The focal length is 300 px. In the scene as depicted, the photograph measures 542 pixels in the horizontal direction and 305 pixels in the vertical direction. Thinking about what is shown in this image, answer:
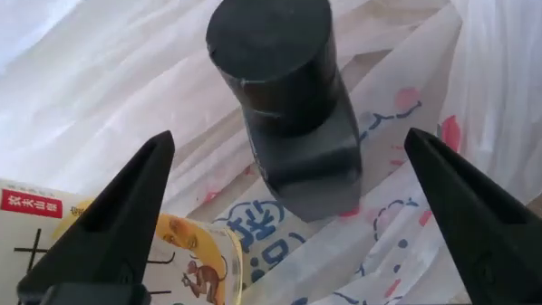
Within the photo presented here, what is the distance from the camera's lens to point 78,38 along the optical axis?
4.77 inches

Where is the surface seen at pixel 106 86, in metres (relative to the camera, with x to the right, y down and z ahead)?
(-0.083, -0.033, 0.146)

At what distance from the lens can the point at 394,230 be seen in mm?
154

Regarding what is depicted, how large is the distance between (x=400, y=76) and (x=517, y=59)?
6.9 centimetres

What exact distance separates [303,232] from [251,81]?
0.123m

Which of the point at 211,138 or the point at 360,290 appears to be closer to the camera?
the point at 360,290

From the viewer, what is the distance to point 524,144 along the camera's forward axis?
0.122 m

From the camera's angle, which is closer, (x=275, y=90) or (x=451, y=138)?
(x=275, y=90)

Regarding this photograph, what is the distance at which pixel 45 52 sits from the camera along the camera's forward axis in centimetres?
11.7

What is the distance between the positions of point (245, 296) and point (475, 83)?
0.167m

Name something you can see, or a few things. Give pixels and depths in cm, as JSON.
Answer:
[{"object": "dark bottle", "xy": [283, 93], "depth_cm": 8.0}]

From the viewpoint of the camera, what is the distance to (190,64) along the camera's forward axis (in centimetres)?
16.7

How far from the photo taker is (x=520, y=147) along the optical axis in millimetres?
123

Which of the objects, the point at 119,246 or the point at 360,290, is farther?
the point at 360,290

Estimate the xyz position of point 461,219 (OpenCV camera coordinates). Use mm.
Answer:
(54, 19, 84)

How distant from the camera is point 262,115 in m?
0.092

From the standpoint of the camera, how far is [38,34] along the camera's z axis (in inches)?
4.41

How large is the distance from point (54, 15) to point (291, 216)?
15.2cm
